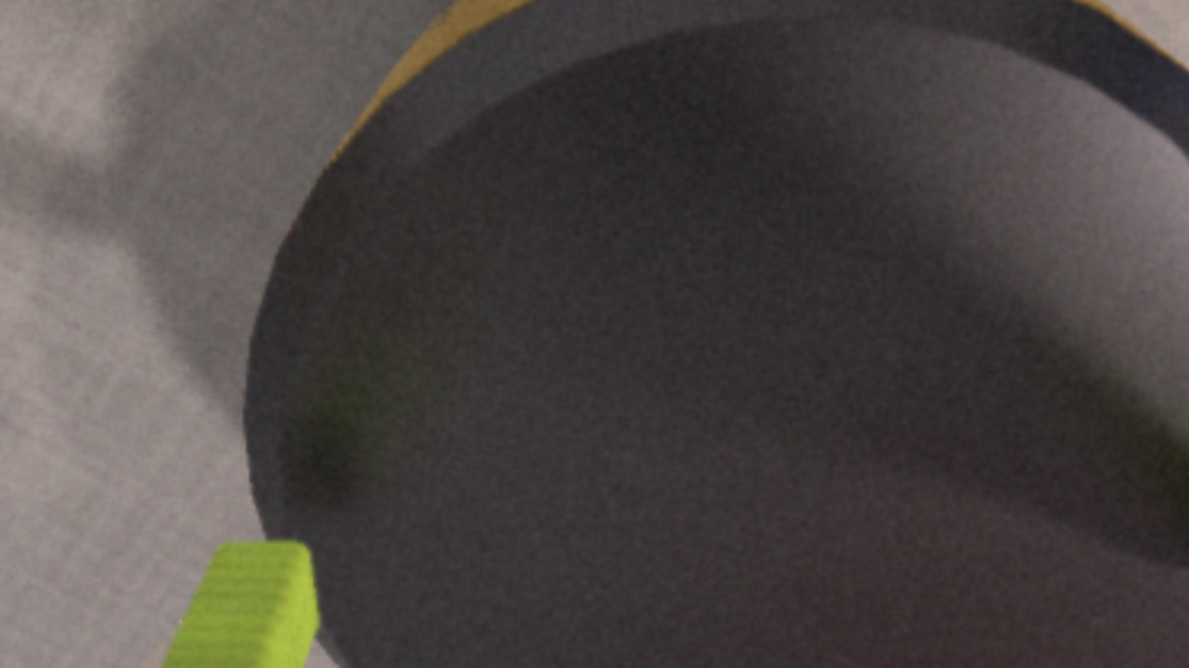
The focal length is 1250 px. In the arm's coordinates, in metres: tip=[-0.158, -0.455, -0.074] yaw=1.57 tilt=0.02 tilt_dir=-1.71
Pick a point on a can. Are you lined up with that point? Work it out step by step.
Can: pixel (787, 378)
Spot straight below the gripper: (770, 534)
Offset right in the picture ≈ 0.001 m
Offset up in the picture ≈ 0.014 m
Picture right, in the arm's axes = (cos(yaw), sin(yaw)) = (cos(1.57), sin(1.57)) = (0.001, 1.000)
Picture up, in the arm's axes = (-sin(yaw), cos(yaw)) = (-1.000, 0.001)
Move = offset right * picture right + offset up * picture up = 0.001 * (0.001, 1.000) + 0.014 * (-1.000, 0.001) = (-0.014, 0.001) m
Goal = tip + move = (-0.158, -0.455) + (-0.014, 0.001) = (-0.172, -0.454) m
Length of the move = sqrt((-0.014)^2 + 0.001^2) = 0.014 m
Lined up (within 0.02 m)? 0.014 < 0.02, so yes
